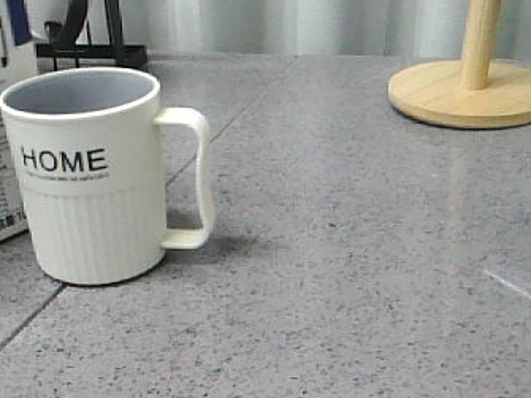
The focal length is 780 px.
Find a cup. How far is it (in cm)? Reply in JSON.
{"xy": [81, 126], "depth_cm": 36.8}
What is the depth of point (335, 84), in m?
0.686
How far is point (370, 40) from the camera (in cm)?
78.2
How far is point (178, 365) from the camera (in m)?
0.360
